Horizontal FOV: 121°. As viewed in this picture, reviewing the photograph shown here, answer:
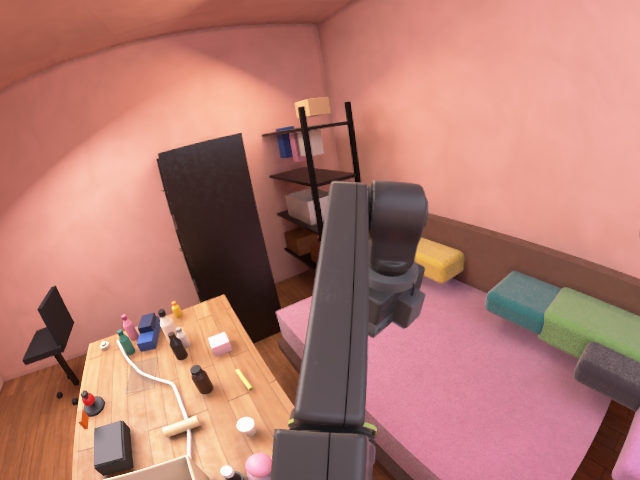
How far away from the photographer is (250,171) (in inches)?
106.72

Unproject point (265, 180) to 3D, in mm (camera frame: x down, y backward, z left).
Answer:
(-563, -2809, 516)

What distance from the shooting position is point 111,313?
2.326 meters

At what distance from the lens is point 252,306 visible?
219.0cm

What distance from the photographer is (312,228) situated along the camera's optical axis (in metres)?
2.386

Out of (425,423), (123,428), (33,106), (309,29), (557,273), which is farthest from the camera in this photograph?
(309,29)

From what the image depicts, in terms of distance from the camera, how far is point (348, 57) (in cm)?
241.4

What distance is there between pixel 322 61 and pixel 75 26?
90.79 inches

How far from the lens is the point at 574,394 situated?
34.83 inches

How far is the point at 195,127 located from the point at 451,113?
6.675 feet

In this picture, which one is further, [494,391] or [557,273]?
[557,273]

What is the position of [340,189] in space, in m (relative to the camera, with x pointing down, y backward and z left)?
(-0.045, -0.271, -0.018)

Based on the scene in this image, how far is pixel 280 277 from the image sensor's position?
316.7 centimetres

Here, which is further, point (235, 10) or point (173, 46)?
point (173, 46)

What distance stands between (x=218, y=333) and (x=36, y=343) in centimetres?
183.9

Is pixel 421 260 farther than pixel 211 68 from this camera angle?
No

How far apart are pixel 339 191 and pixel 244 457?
32.86 inches

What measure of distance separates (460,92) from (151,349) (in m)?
2.273

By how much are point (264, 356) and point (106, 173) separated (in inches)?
77.47

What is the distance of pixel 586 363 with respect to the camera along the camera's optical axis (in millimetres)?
808

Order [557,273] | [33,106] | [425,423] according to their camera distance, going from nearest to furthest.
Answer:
1. [425,423]
2. [557,273]
3. [33,106]

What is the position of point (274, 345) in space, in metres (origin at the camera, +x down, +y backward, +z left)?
(0.813, -2.229, 0.351)

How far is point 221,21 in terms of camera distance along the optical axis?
2.033 meters
